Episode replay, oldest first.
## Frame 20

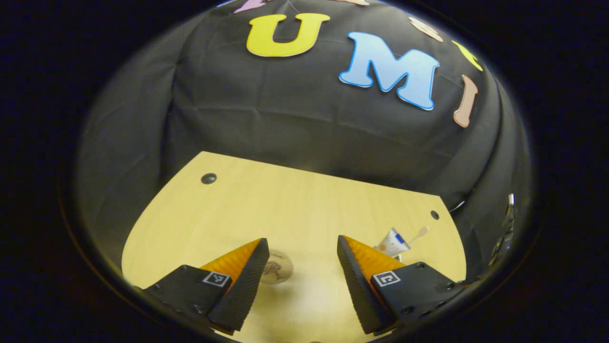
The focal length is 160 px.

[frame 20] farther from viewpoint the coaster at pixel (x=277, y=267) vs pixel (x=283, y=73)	pixel (x=283, y=73)
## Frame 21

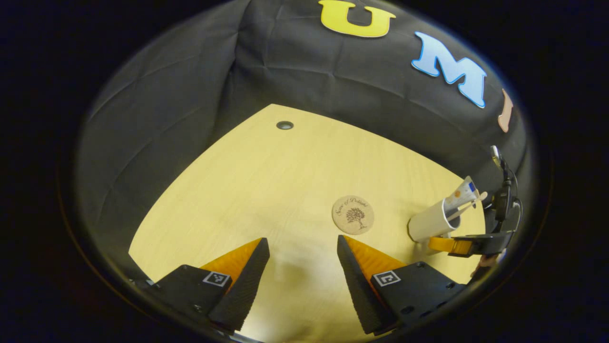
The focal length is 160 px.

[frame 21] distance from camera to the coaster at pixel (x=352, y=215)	29.2 centimeters
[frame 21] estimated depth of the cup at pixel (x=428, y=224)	22.1 centimeters
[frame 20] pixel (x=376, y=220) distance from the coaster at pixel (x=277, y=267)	33.3 centimeters
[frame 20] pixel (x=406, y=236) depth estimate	35.2 centimeters
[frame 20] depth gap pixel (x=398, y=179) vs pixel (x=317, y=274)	37.8 centimeters
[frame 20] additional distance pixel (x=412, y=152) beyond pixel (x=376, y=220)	12.3 centimeters
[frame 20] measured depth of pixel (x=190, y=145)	66.6 centimeters
